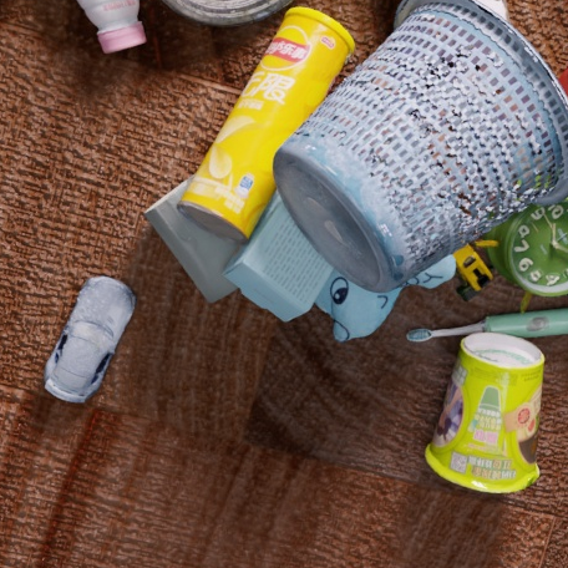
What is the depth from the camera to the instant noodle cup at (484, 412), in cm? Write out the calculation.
Edge pixels: (486, 332), (487, 493)
Real span across the view ~ 15.3 cm
Span in pixels = sqrt((487 - 486)**2 + (493 - 332)**2) = 161 px
Focal length ~ 1140 px
Depth = focal length * real span / span in pixels = 1140 * 15.3 / 161 = 108.3 cm
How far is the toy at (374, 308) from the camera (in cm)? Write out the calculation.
Edge pixels: (315, 299), (452, 278)
Real span across the view ~ 13.1 cm
Span in pixels = sqrt((452 - 315)**2 + (299 - 278)**2) = 139 px
Depth = focal length * real span / span in pixels = 1140 * 13.1 / 139 = 107.4 cm
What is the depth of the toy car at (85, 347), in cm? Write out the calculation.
Edge pixels: (116, 279), (61, 400)
Real span across the view ~ 12.6 cm
Span in pixels = sqrt((116 - 61)**2 + (400 - 279)**2) = 133 px
Depth = focal length * real span / span in pixels = 1140 * 12.6 / 133 = 108.0 cm
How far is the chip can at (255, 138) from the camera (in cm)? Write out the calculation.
Edge pixels: (327, 14), (208, 230)
Real span across the view ~ 21.8 cm
Span in pixels = sqrt((327 - 208)**2 + (230 - 14)**2) = 247 px
Depth = focal length * real span / span in pixels = 1140 * 21.8 / 247 = 100.6 cm
